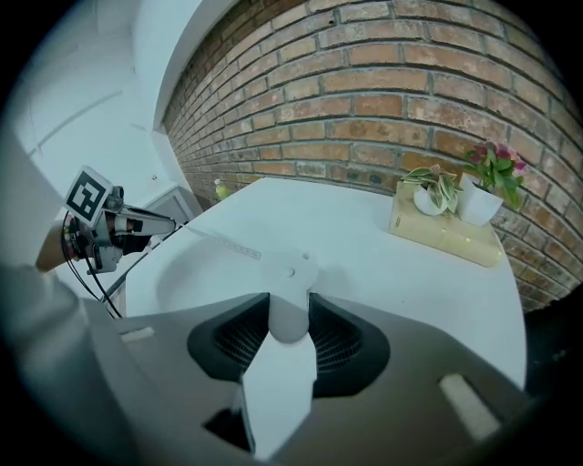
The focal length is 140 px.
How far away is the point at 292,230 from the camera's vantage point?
0.892 ft

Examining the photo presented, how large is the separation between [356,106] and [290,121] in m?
0.196

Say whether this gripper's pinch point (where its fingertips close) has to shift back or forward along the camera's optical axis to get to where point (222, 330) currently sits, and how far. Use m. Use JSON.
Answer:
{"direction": "back", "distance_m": 0.050}

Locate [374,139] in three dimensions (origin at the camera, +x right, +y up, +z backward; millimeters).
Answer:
(192, 204, -257)

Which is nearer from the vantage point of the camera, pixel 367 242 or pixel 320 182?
pixel 367 242

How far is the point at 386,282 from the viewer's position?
0.157 m

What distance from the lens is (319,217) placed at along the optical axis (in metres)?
0.288

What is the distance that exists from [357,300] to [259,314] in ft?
0.409

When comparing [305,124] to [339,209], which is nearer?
[339,209]

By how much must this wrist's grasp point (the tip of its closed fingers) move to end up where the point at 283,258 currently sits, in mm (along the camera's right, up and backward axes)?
(-1, 24, -20)

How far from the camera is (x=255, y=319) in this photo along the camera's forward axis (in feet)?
0.282

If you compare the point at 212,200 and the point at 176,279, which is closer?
the point at 176,279

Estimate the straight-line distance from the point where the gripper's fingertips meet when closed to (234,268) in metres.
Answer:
0.148

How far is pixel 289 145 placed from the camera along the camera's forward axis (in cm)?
40.4

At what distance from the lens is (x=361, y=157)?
302mm

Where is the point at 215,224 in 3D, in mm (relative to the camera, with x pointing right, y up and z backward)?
(-204, 9, -340)

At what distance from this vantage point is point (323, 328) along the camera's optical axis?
8.3cm

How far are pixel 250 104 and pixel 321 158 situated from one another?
0.332 metres

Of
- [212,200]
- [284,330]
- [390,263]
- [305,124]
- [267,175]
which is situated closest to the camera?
[284,330]

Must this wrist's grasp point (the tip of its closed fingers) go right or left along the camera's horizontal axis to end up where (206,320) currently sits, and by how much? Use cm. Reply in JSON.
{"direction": "left", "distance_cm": 3.9}

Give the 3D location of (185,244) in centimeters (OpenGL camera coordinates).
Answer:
(-26.7, -4.2, -29.4)

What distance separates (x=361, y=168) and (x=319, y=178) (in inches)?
5.30

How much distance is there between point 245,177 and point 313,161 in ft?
1.327

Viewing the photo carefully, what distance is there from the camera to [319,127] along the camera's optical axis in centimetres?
31.7

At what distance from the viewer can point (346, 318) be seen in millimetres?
67

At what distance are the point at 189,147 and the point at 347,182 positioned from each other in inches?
48.45

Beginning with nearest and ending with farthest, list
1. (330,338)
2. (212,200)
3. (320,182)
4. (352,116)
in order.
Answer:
1. (330,338)
2. (352,116)
3. (320,182)
4. (212,200)
